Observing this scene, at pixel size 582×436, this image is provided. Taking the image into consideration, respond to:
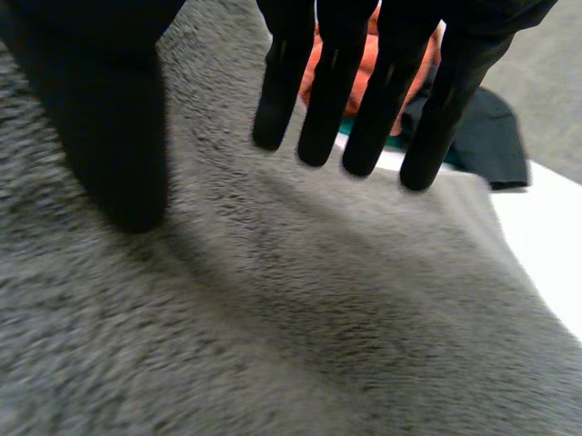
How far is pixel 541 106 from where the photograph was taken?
58.8 cm

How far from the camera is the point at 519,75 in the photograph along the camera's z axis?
2.055 ft

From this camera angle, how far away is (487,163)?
355 mm

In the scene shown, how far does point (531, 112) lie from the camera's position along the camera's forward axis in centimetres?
60.3

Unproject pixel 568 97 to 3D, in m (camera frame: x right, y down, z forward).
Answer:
(0.435, -0.182, 0.549)

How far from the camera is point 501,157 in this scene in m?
0.369

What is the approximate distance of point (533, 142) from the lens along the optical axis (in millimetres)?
598

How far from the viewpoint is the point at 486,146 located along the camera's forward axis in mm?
366

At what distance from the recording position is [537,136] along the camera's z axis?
1.935 ft

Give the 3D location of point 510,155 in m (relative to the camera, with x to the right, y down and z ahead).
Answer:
(0.237, -0.063, 0.378)

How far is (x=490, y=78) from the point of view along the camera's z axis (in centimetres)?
68.3
